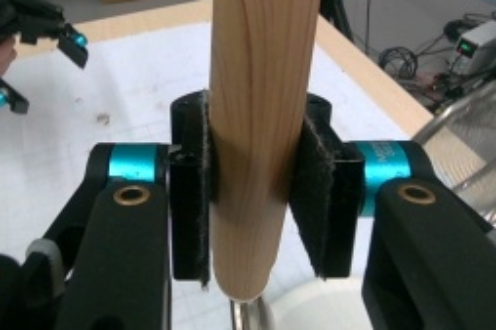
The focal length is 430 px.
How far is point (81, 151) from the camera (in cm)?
49.2
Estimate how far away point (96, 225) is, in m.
0.062
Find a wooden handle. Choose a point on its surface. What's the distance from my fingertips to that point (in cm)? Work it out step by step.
Where the fingertips would meet: at (237, 135), depth ≈ 11.2 cm
Wooden handle: at (264, 63), depth ≈ 7.9 cm
Forward = object depth - fingertip depth = 7.9 - 11.2 = -3.3 cm
Right of the fingertips ≈ 0.2 cm
Down from the fingertips ≈ -1.5 cm
Straight-line distance = sqrt(forward^2 + right^2 + down^2) = sqrt((-3.3)^2 + 0.2^2 + (-1.5)^2) = 3.6 cm
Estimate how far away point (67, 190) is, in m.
0.450
